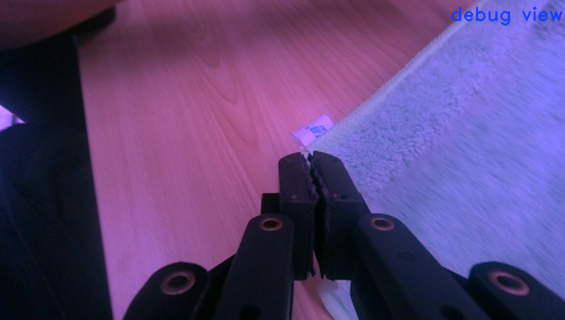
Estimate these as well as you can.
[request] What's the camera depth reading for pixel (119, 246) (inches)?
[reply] 6.2in
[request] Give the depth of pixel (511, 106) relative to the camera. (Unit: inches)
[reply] 7.2in
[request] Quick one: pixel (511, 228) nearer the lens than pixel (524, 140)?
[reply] yes
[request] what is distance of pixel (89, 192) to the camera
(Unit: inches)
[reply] 7.3in
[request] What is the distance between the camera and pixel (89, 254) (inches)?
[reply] 6.4in
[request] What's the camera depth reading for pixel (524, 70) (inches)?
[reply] 7.7in
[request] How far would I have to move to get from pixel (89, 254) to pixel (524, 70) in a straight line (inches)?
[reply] 11.7in
